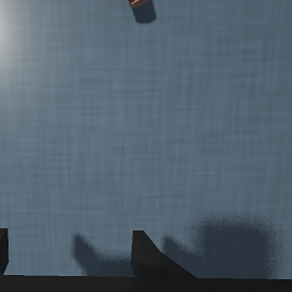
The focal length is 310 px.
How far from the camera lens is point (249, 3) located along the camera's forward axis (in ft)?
0.772

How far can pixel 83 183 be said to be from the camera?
21.8 cm

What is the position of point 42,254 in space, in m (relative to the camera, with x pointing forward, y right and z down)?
(0.215, -0.077, 0.082)

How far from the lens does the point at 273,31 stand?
0.790 feet

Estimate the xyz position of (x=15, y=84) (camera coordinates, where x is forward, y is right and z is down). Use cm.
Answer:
(20.2, -9.1, -4.3)

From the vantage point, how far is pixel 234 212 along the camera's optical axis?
246mm

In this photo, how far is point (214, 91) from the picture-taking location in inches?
9.25

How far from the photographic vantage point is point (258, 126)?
0.245 m

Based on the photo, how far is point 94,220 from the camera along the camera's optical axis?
22.3 cm

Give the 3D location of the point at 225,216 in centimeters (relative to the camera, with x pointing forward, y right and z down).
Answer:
(24.5, 5.7, 5.4)

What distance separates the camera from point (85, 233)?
222 mm

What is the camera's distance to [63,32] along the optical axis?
0.681 feet
